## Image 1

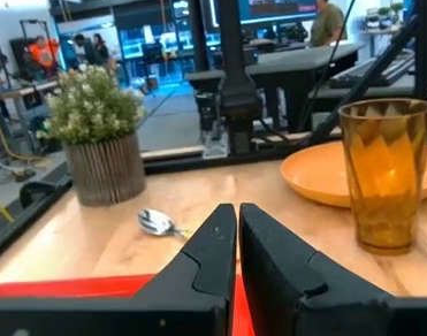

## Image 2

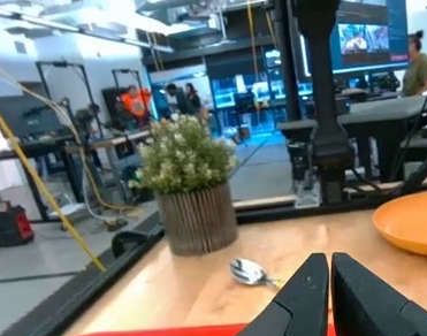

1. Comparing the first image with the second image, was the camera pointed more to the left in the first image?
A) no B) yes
A
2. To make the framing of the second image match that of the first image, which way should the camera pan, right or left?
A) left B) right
B
